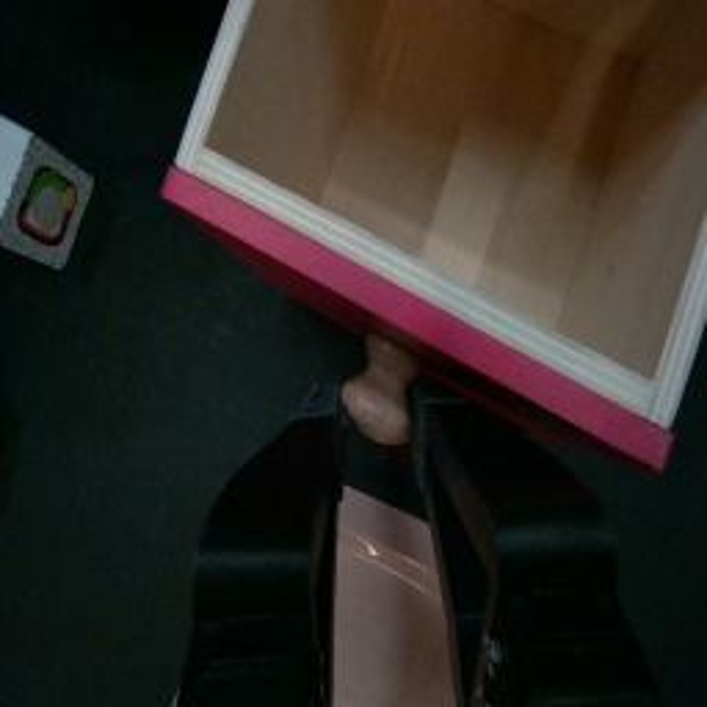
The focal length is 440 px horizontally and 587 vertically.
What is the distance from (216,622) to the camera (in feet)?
0.23

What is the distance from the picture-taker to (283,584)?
0.07 metres

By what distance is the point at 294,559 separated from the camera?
0.232 ft

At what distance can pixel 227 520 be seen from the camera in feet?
0.25

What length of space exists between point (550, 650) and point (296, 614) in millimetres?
40

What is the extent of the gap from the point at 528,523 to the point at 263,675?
0.152 ft

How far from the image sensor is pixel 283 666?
2.60 inches

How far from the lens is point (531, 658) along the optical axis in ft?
0.22

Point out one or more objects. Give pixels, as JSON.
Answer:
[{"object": "drawer", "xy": [457, 208]}]

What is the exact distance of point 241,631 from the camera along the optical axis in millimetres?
70

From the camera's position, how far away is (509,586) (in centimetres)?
7.1

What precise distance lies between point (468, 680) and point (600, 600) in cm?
4.1

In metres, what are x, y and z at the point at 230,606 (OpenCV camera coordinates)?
(-0.020, 0.031, 0.070)

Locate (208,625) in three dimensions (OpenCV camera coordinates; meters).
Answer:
(-0.024, 0.033, 0.070)
